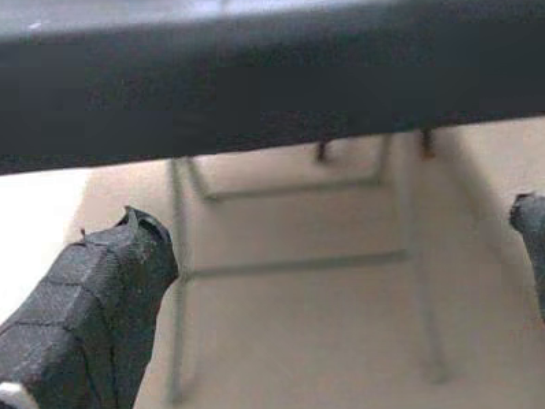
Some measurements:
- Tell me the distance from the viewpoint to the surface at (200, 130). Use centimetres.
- around 33.9 cm
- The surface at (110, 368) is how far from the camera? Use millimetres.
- around 78 mm
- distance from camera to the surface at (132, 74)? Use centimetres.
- around 32.5 cm
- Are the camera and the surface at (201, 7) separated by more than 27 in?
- nope
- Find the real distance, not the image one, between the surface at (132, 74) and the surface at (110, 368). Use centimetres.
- around 27.2 cm
